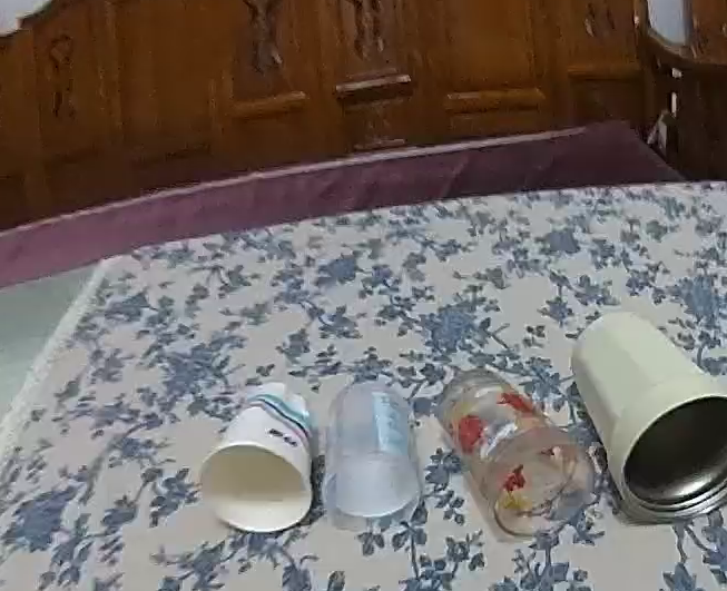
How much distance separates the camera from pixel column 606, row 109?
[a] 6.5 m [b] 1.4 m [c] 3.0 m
[b]
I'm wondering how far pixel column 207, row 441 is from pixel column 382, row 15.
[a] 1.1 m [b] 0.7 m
[a]
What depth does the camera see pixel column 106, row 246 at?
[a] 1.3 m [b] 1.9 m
[a]
